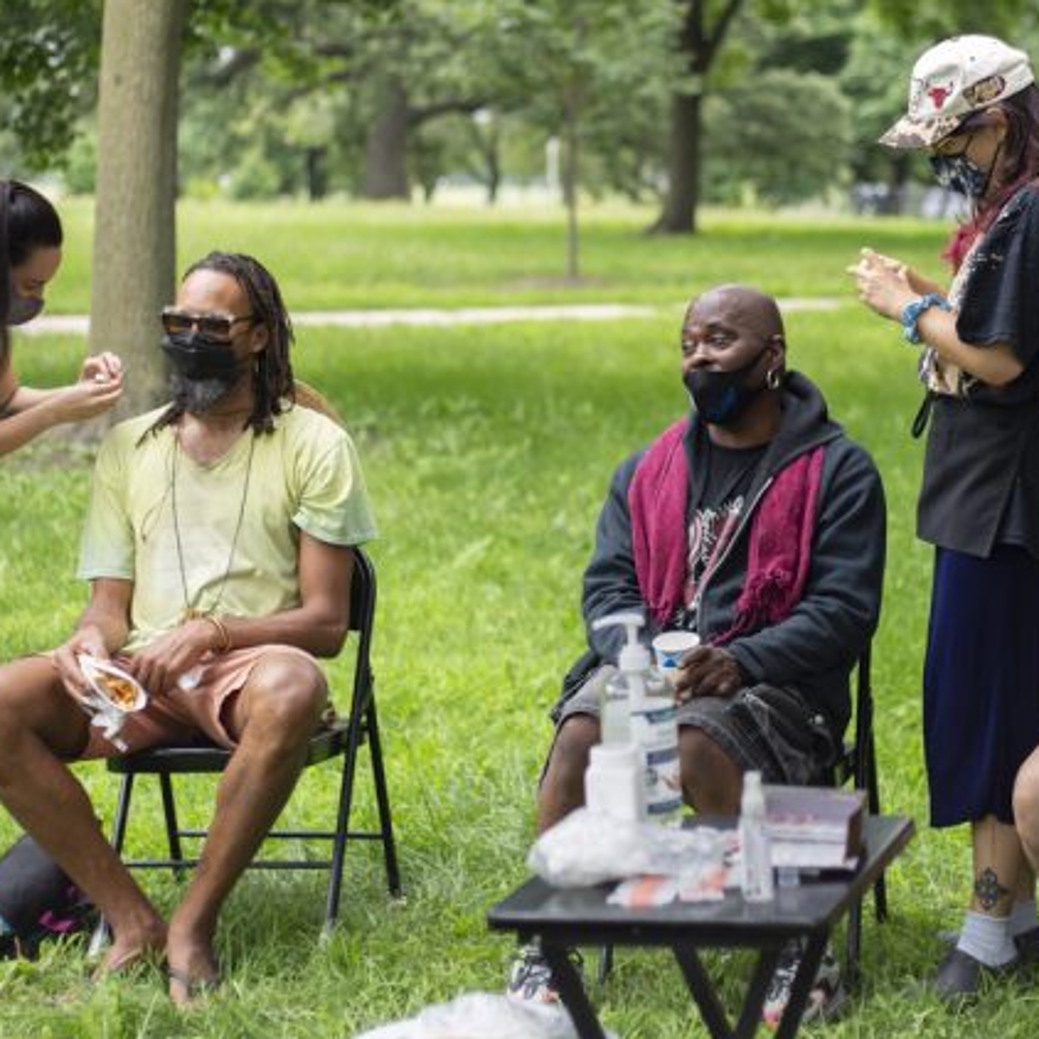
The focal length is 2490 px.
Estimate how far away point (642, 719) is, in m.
3.770
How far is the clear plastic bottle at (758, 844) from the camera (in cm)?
352.7
